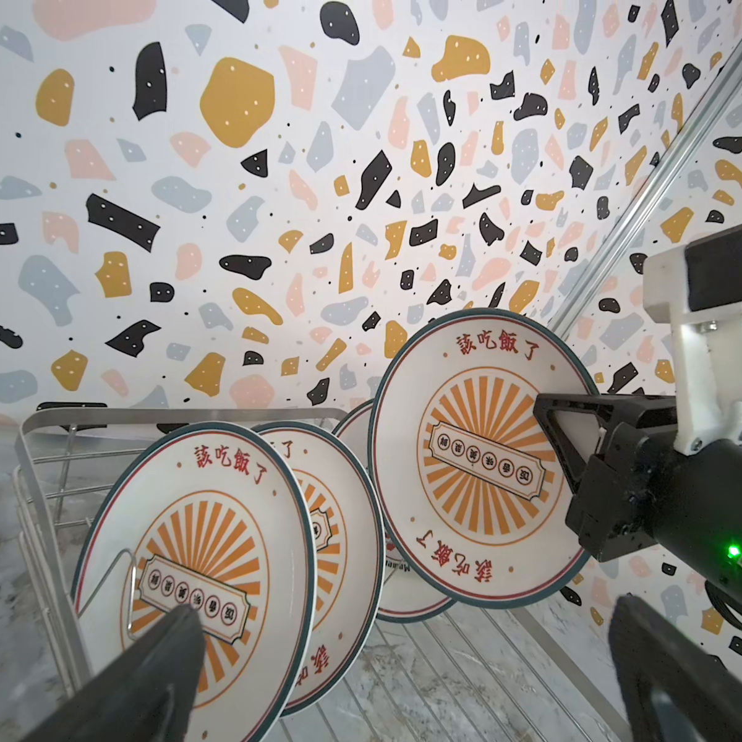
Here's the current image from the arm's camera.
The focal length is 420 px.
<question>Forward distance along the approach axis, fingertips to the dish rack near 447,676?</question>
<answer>Roughly 0.192 m ahead of the tips.</answer>
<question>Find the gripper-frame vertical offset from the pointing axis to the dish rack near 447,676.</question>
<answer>It's 0.339 m down.</answer>
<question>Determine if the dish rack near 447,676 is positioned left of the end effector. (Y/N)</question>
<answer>N</answer>
